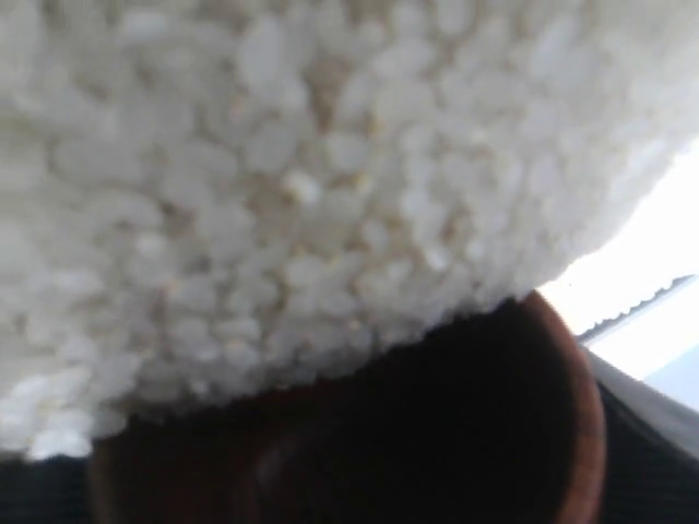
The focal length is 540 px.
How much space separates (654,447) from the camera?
7.4 centimetres

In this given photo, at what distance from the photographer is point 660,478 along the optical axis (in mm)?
73

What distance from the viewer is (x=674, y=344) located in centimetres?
32.0

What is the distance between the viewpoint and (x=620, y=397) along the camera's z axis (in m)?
0.081

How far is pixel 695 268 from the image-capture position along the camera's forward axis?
22.9cm

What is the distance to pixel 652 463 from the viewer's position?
74 mm

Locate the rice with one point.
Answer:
(274, 197)

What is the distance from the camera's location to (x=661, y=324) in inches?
10.94

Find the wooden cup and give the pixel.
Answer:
[371,438]
